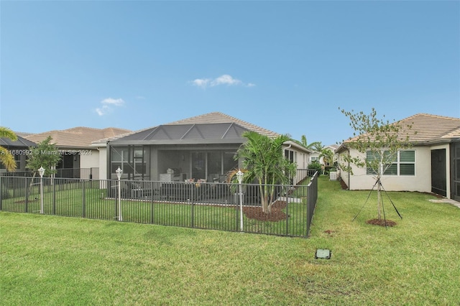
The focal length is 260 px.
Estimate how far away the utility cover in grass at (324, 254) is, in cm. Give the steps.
Edge pixels: (314, 253), (331, 254)
Actual span: about 34.1 cm
Span in the image = sqrt((331 - 314)^2 + (254 - 253)^2) = 17 px
Distance from the camera = focal length * actual span / span in the image = 260 * 34.1 / 17 = 521.5 cm
